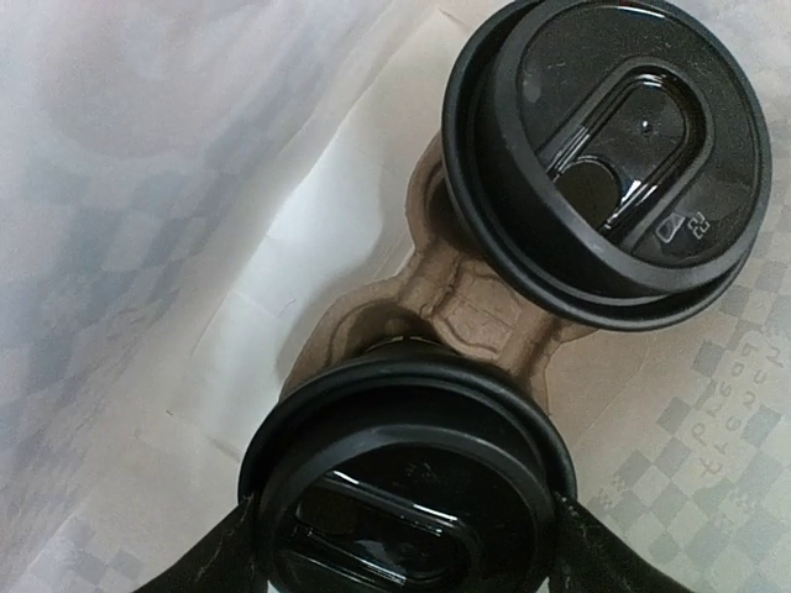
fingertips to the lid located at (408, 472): 24 millimeters.
